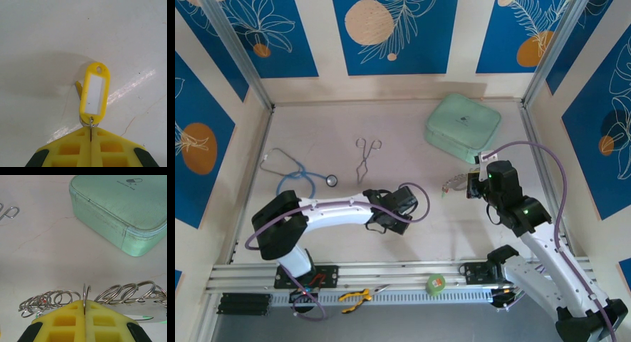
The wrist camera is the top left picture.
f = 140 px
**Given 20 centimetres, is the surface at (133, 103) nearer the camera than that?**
Yes.

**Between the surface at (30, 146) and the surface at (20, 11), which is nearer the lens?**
The surface at (20, 11).

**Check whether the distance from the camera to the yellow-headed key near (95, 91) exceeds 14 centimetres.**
No.

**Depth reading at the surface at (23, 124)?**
11.7 centimetres.

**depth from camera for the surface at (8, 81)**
10.9 centimetres.

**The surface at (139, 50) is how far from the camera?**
11.5 centimetres.

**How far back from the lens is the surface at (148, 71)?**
12.0 centimetres.

